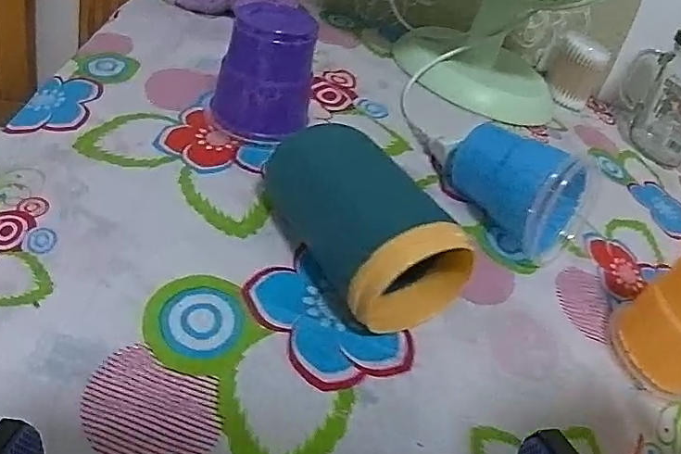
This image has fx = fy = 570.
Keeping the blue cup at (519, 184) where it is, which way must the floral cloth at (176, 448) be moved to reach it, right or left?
right
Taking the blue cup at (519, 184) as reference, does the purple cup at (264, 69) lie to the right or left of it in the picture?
left
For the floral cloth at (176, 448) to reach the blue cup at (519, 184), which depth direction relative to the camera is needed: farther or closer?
farther
